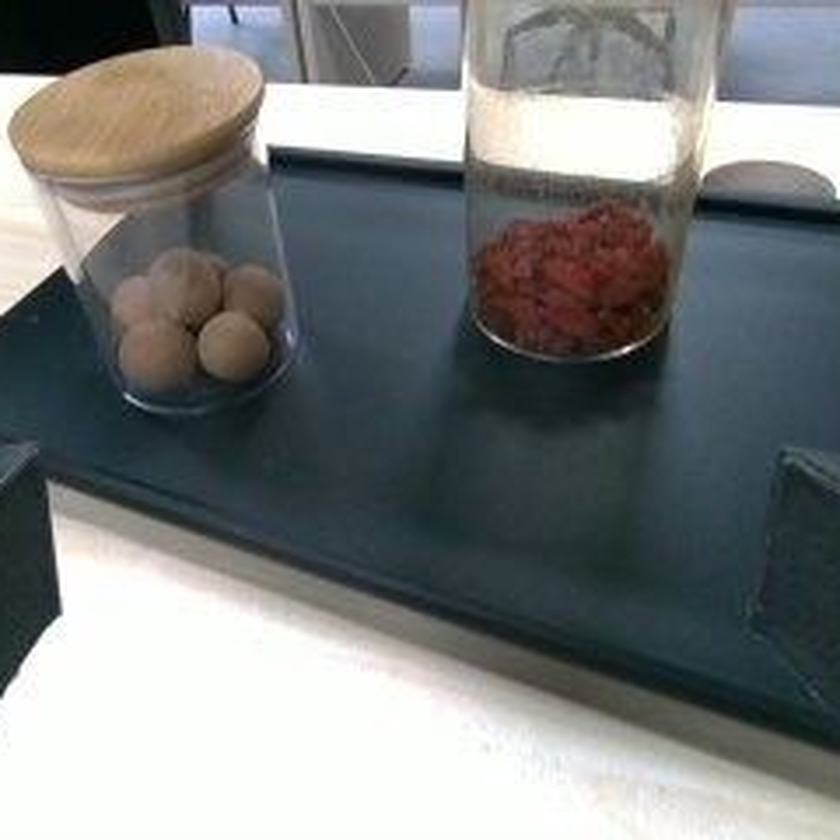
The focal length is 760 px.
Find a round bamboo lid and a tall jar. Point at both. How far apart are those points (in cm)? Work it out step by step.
Round bamboo lid: at (148, 110), depth ≈ 19.4 cm
Tall jar: at (586, 71), depth ≈ 17.7 cm
Offset across the image ≈ 10.6 cm
Depth offset = 19.4 - 17.7 = 1.7 cm
Total distance = √(offset across the image² + depth offset²) = √(10.6² + 1.7²) = 10.7 cm
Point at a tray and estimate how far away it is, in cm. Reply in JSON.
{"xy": [526, 495], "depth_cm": 20.1}
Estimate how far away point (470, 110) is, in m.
0.205
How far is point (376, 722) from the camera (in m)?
0.170
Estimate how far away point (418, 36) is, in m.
2.147
